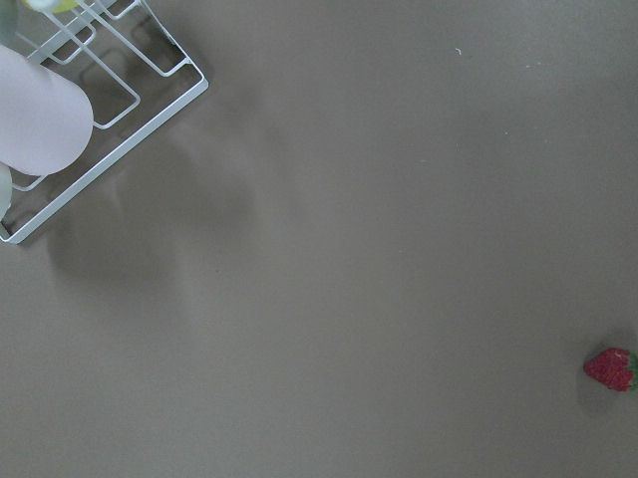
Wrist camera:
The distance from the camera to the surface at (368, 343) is 377 mm.
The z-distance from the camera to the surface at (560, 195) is 382 mm.
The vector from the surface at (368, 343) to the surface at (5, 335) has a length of 312 mm.
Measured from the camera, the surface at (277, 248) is 393 mm away.
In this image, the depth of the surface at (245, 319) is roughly 386 mm.
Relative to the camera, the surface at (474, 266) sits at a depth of 379 mm.
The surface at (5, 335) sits 399 mm from the camera.
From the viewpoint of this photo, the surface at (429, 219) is 387 mm away.
